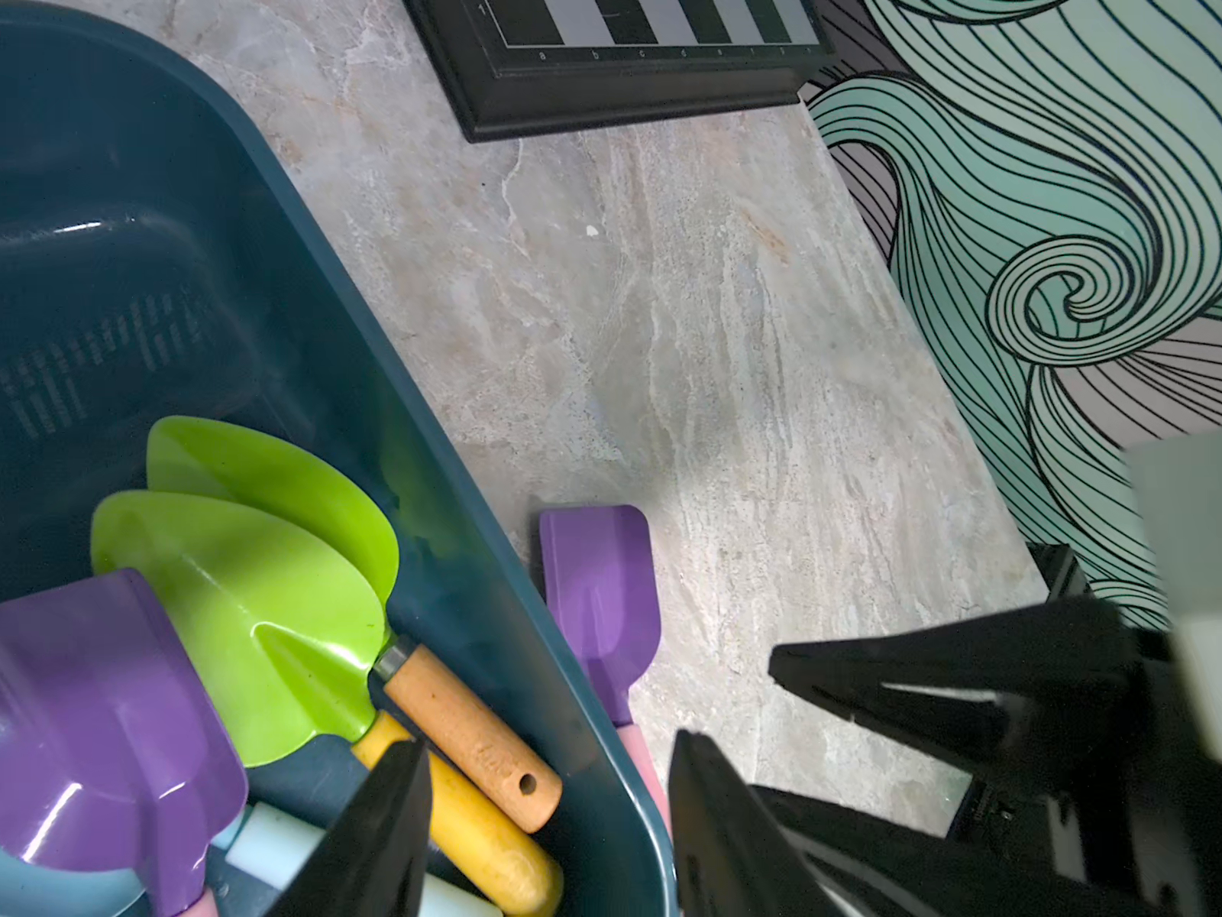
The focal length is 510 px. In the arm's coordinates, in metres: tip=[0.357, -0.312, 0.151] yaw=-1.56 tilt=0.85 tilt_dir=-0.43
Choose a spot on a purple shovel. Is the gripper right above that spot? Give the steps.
Purple shovel: at (50, 692)
Spot straight below the gripper: (416, 685)
Error right in the image ≈ -0.105 m
Error up in the image ≈ 0.005 m
Image right, in the arm's axes = (cos(yaw), sin(yaw)) = (cos(-1.56), sin(-1.56)) = (0.011, -1.000)
Image up, in the arm's axes = (-sin(yaw), cos(yaw)) = (1.000, 0.011)
Move = error right · image right + error up · image up = -0.105 · (0.011, -1.000) + 0.005 · (1.000, 0.011) = (0.004, 0.105) m
New position = tip + move = (0.357, -0.312) + (0.004, 0.105) = (0.361, -0.207) m
Distance to move = √(0.004² + 0.105²) = 0.105 m
Lined up (within 0.02 m)? 0.105 ≥ 0.02, so no
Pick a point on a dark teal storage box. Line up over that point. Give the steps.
Dark teal storage box: at (85, 272)
Spot straight below the gripper: (416, 685)
Error right in the image ≈ -0.129 m
Error up in the image ≈ 0.140 m
Image right, in the arm's axes = (cos(yaw), sin(yaw)) = (cos(-1.56), sin(-1.56)) = (0.011, -1.000)
Image up, in the arm's axes = (-sin(yaw), cos(yaw)) = (1.000, 0.011)
Move = error right · image right + error up · image up = -0.129 · (0.011, -1.000) + 0.140 · (1.000, 0.011) = (0.139, 0.131) m
New position = tip + move = (0.357, -0.312) + (0.139, 0.131) = (0.496, -0.181) m
Distance to move = √(0.139² + 0.131²) = 0.191 m
Lined up already (within 0.02 m)? 0.191 ≥ 0.02, so no
